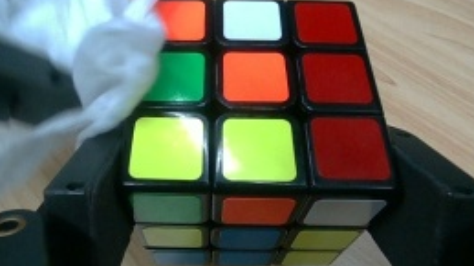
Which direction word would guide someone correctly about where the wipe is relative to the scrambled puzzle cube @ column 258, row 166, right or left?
left

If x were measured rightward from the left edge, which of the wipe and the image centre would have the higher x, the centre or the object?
the centre

